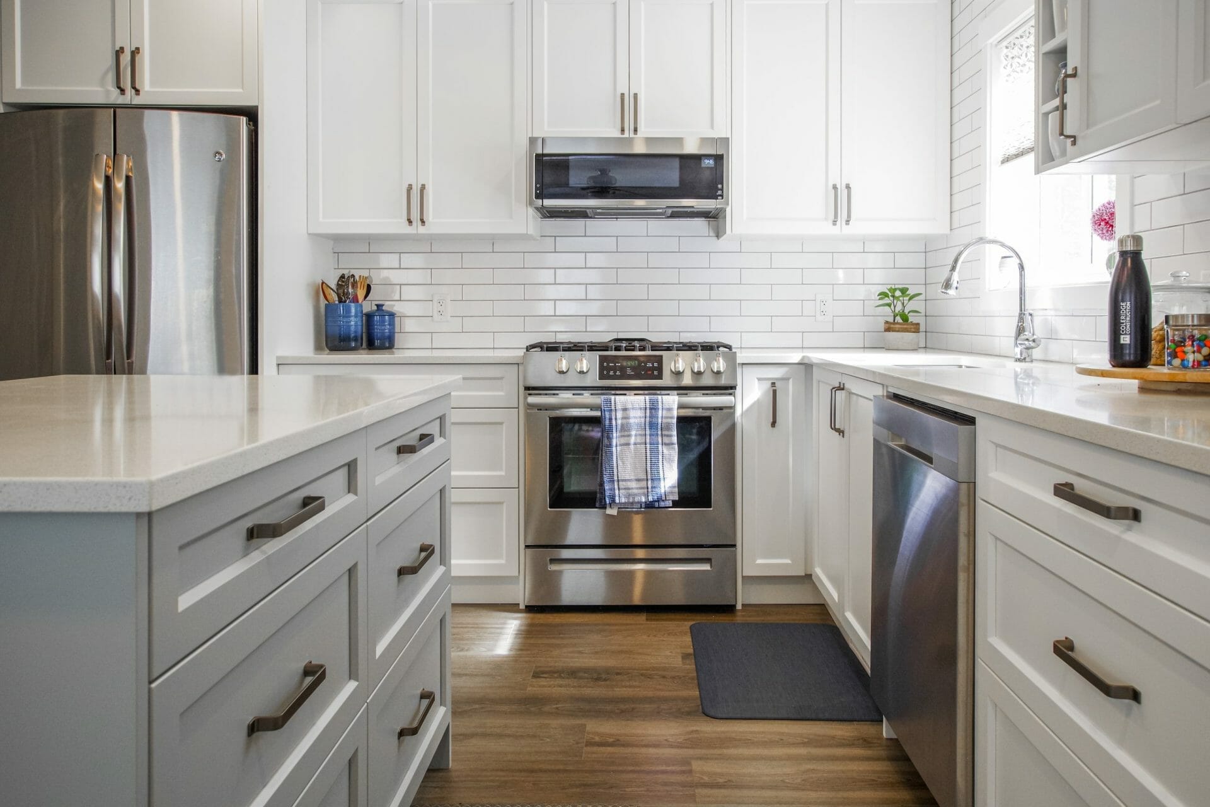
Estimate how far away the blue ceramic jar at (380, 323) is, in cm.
344.5
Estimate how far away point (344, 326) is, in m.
3.324
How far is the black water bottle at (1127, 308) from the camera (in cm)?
160.1
